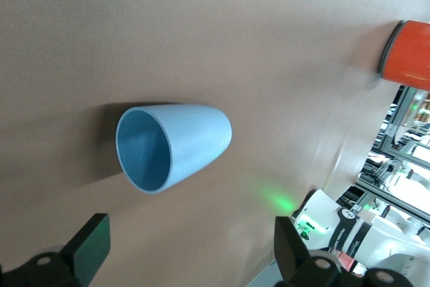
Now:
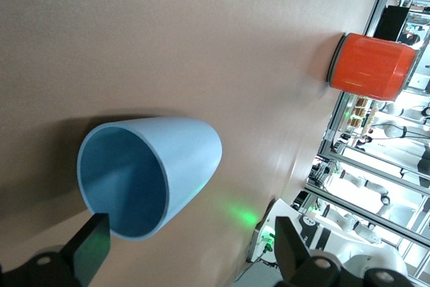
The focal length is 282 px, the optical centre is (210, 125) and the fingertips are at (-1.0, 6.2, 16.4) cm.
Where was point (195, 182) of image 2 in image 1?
[200, 158]
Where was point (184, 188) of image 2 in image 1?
[189, 162]
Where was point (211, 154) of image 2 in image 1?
[219, 136]
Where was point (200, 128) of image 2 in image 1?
[211, 114]
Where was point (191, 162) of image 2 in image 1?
[197, 141]
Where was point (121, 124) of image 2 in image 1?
[143, 108]
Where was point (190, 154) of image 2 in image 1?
[198, 135]
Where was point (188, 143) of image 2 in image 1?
[196, 126]
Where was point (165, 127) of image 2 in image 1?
[179, 113]
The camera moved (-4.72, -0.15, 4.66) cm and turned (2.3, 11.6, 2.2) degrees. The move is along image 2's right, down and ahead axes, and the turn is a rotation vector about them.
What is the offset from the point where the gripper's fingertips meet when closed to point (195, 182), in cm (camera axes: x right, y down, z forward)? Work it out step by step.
In image 1: (200, 158)
Lens distortion: small
Without the rotation = (200, 158) rotated by (-2.3, -11.6, -2.2) degrees = (143, 172)
Disparity in x = 143 - 195 = -52 px
Pixels from centre = 143 - 210 = -67 px
Depth = (focal length × move right - pixels from centre × move ahead) / disparity = (282 × (-4.72) - (-67) × 4.66) / (-52) = (-1331.04 - (-312.22)) / (-52) = -1018.82 / (-52) = 19.6 cm
Right of the camera = (x - centre x) × depth / focal length = (195 - 210) × 19.6 / 282 = -1.0 cm
Down from the camera = (y - centre y) × depth / focal length = (182 - 125) × 19.6 / 282 = 4.0 cm
Offset = (right, down, depth) - fingertips = (-1.0, 4.0, 19.6) - (-1.0, 6.2, 16.4) = (0.0, -2.2, 3.2) cm
Between the fingers? no
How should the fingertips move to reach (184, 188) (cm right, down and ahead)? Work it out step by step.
In image 1: (189, 162)
Lens distortion: small
Without the rotation = (189, 162) rotated by (-2.3, -11.6, -2.2) degrees = (131, 177)
Disparity in x = 131 - 184 = -53 px
Pixels from centre = 131 - 210 = -79 px
Depth = (focal length × move right - pixels from centre × move ahead) / disparity = (282 × (-4.72) - (-79) × 4.66) / (-53) = (-1331.04 - (-368.14)) / (-53) = -962.9 / (-53) = 18.2 cm
Right of the camera = (x - centre x) × depth / focal length = (184 - 210) × 18.2 / 282 = -1.7 cm
Down from the camera = (y - centre y) × depth / focal length = (188 - 125) × 18.2 / 282 = 4.1 cm
Offset = (right, down, depth) - fingertips = (-1.7, 4.1, 18.2) - (-1.0, 6.2, 16.4) = (-0.7, -2.1, 1.8) cm
Between the fingers? no
